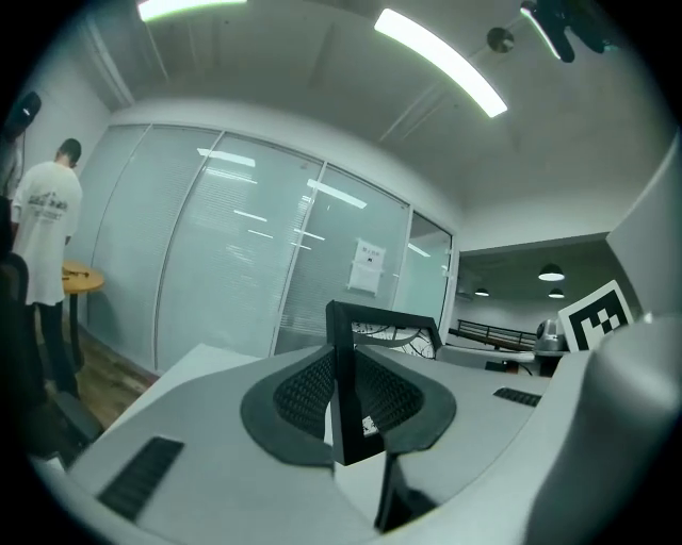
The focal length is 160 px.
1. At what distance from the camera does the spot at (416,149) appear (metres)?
About 2.04 m
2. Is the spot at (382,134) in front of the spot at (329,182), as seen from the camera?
No
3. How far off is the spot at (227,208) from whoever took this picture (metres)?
About 1.18 m
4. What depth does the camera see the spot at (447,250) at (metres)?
About 2.24 m
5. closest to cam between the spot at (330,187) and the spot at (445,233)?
The spot at (330,187)
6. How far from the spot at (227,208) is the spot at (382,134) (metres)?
About 2.15 m
